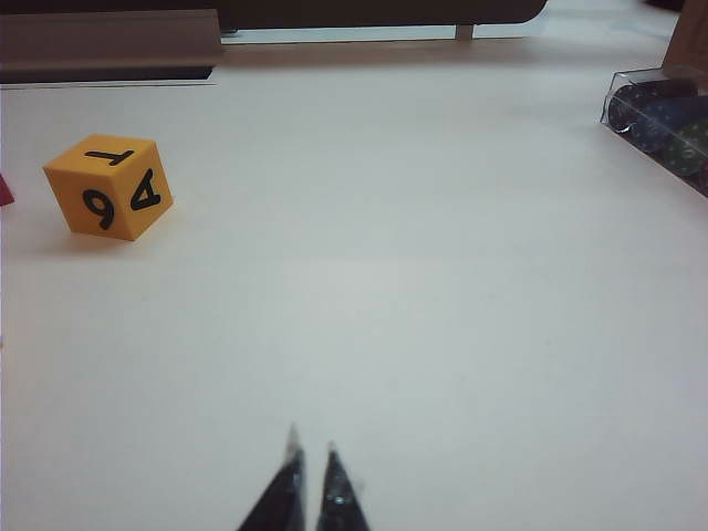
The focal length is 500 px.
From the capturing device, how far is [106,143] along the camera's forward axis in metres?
0.345

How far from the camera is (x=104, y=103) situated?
53.7cm

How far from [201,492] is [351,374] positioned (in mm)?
84

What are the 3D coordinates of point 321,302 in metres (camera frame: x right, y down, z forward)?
(-0.023, 0.022, 0.291)

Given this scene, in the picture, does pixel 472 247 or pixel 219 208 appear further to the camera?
pixel 219 208

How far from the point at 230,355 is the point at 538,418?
6.02 inches

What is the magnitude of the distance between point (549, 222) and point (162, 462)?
0.912 feet

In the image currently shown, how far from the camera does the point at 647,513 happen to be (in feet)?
0.640

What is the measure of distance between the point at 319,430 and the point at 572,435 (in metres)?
0.112

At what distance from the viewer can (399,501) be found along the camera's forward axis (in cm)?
20.1

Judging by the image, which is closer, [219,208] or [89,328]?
[89,328]

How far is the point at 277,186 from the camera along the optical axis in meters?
0.395

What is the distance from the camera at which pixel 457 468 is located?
21.1 cm

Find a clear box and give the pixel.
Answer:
(664, 116)

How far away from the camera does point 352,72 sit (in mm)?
599

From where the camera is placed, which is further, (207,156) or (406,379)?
(207,156)

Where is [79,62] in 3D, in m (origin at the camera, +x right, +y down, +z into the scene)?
(-0.361, -0.258, 0.648)

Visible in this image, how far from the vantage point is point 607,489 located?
203 mm
